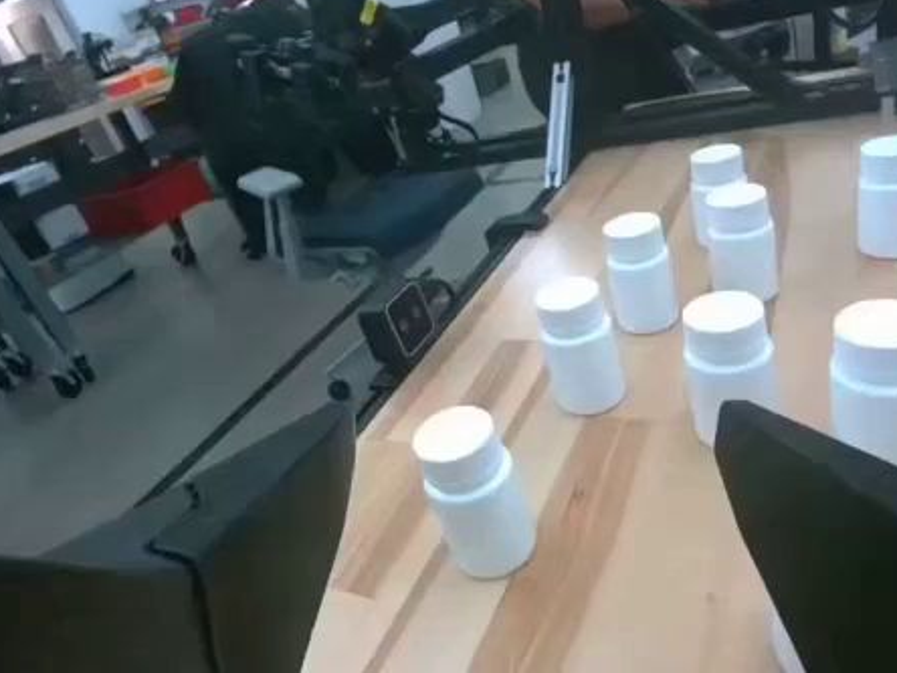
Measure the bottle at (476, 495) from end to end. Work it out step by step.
Actual size ≈ 7.7 cm
Opposite edges: (443, 410), (506, 572)
Size in the image = √((506 - 443)² + (572 - 410)²) = 174 px
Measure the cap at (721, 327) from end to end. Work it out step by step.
Actual size ≈ 3.4 cm
Opposite edges: (683, 327), (764, 327)
Size in the image = 764 - 683 = 81 px
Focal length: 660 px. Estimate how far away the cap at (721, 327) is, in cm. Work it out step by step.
Distance from the camera = focal length × actual size / size in the image = 660 × 3.4 / 81 = 27.7 cm
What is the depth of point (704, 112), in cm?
73.2
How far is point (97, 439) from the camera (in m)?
2.409
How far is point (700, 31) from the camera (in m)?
0.690
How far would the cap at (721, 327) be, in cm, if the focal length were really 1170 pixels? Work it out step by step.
Distance from the camera = focal length × actual size / size in the image = 1170 × 3.4 / 81 = 49.1 cm
